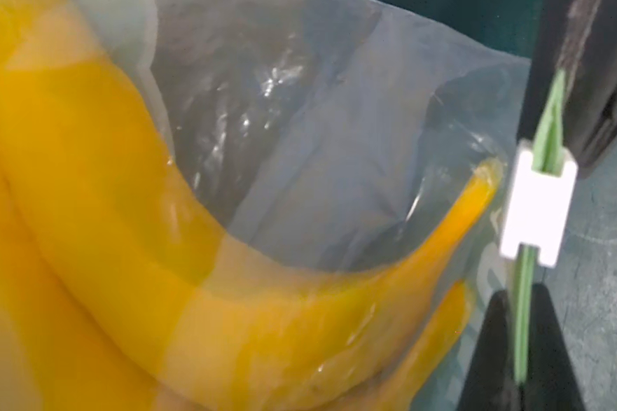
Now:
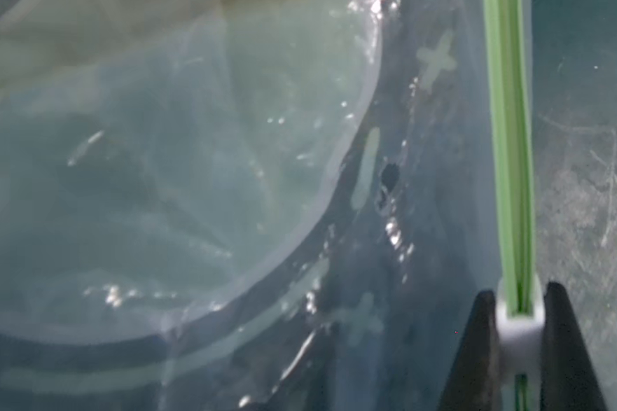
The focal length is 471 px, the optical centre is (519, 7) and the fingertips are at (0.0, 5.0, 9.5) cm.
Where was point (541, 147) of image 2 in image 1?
[588, 260]
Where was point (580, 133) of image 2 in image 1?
[615, 243]
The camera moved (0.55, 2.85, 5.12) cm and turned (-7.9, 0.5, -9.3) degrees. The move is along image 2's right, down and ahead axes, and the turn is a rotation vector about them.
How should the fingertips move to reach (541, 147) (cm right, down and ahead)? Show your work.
Same point in image 1: (588, 260)
Lens distortion: small, but non-square pixels can throw off triangulation
Estimated depth ≈ 13.1 cm
Right of the camera ≈ 0.6 cm
Down from the camera ≈ 3.6 cm
Offset = (right, down, depth) - fingertips = (0.6, 3.6, 13.1) - (0.0, 5.0, 9.5) = (0.6, -1.4, 3.6) cm
Would the fingertips close on that exact spot? no
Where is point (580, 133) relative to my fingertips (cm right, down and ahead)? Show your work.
Same point in image 1: (615, 243)
Lens distortion: small, but non-square pixels can throw off triangulation
Estimated depth ≈ 13.5 cm
Right of the camera ≈ 1.8 cm
Down from the camera ≈ 3.4 cm
Offset = (right, down, depth) - fingertips = (1.8, 3.4, 13.5) - (0.0, 5.0, 9.5) = (1.8, -1.6, 4.0) cm
Would the fingertips close on that exact spot? no
